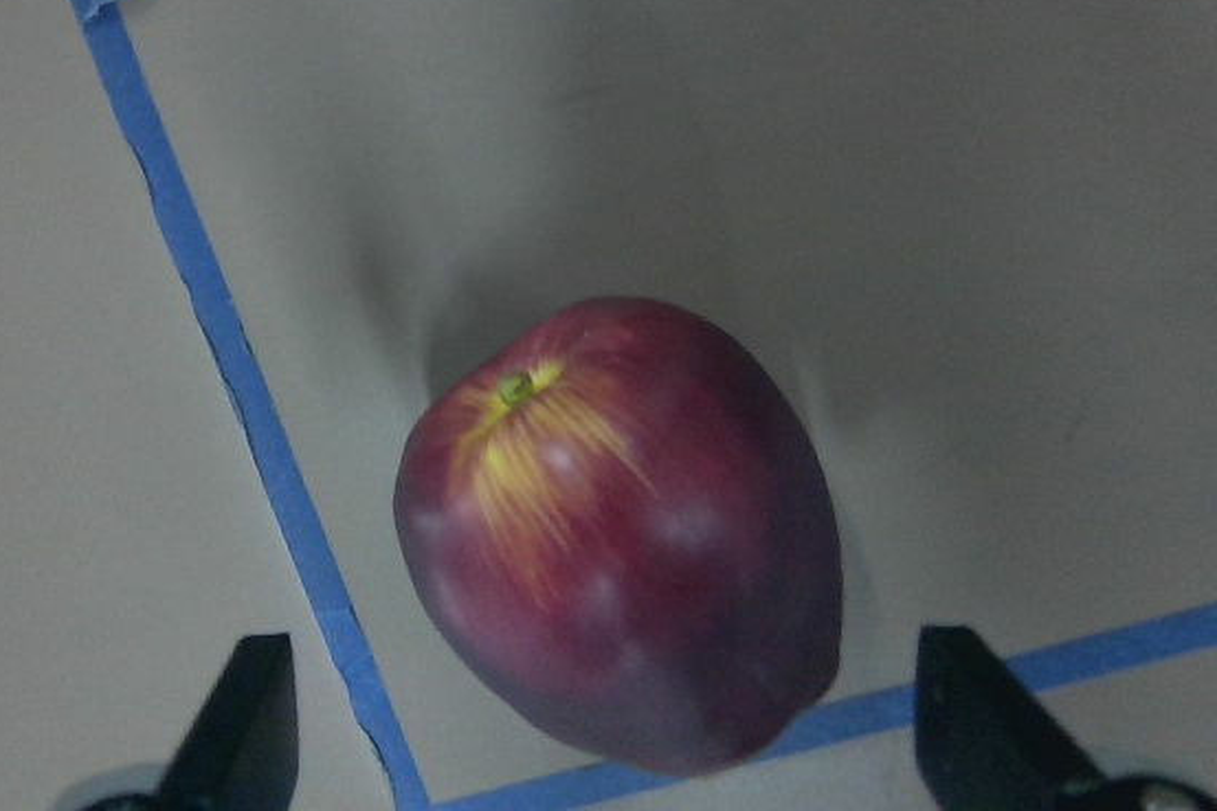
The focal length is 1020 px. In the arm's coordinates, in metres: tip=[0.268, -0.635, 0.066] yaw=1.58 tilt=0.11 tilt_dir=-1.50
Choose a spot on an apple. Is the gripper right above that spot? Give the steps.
Apple: pixel (629, 530)
Spot straight below the gripper: (600, 641)
Gap right in the image ≈ 0.005 m
Gap up in the image ≈ 0.018 m
Image right, in the arm's axes = (cos(yaw), sin(yaw)) = (cos(1.58), sin(1.58)) = (-0.009, 1.000)
Image up, in the arm's axes = (-sin(yaw), cos(yaw)) = (-1.000, -0.009)
Move = gap right × image right + gap up × image up = 0.005 × (-0.009, 1.000) + 0.018 × (-1.000, -0.009) = (-0.018, 0.005) m
New position = tip + move = (0.268, -0.635) + (-0.018, 0.005) = (0.250, -0.630) m
Length of the move = √((-0.018)² + 0.005²) = 0.019 m
Lined up (within 0.02 m)? 0.019 < 0.02, so yes
